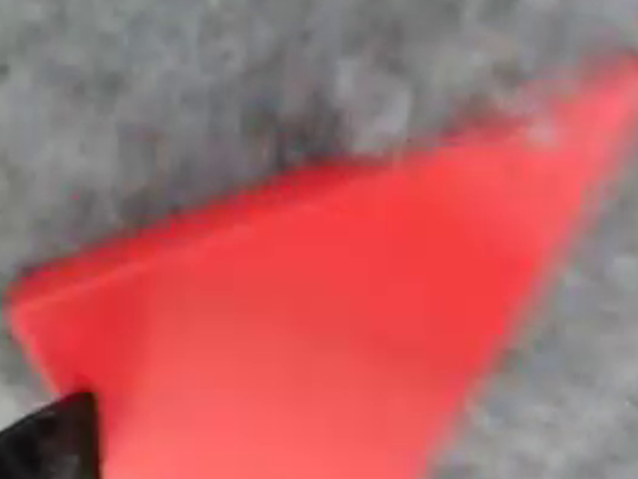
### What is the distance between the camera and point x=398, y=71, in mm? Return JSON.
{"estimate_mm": 114}

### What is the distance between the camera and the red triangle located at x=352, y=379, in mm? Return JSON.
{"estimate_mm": 119}

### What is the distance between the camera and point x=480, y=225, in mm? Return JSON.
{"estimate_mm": 115}

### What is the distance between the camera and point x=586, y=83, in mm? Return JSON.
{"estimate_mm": 116}

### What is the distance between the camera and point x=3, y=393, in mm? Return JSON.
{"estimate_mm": 125}

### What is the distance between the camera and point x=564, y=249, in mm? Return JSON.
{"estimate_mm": 124}

